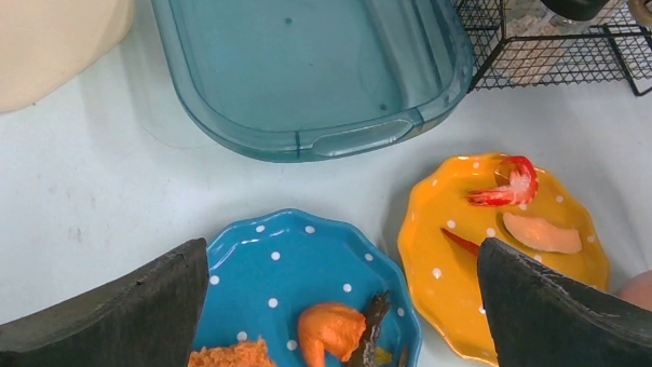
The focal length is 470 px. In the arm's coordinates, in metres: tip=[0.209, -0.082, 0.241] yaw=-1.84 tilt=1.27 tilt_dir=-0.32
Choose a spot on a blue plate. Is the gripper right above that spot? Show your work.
Blue plate: at (263, 276)
Spot straight below the gripper: (294, 328)
Offset right in the picture ≈ -0.025 m
Offset up in the picture ≈ 0.040 m
Picture right, in the arm's axes = (cos(yaw), sin(yaw)) = (cos(-1.84), sin(-1.84)) = (-0.266, -0.964)
Picture up, in the arm's axes = (-sin(yaw), cos(yaw)) = (0.964, -0.266)
Move = offset right × picture right + offset up × picture up = -0.025 × (-0.266, -0.964) + 0.040 × (0.964, -0.266) = (0.045, 0.013) m
New position = tip + move = (0.209, -0.082) + (0.045, 0.013) = (0.254, -0.069) m
Distance to move = √(0.045² + 0.013²) = 0.047 m
Lined up (within 0.02 m)? 0.047 ≥ 0.02, so no
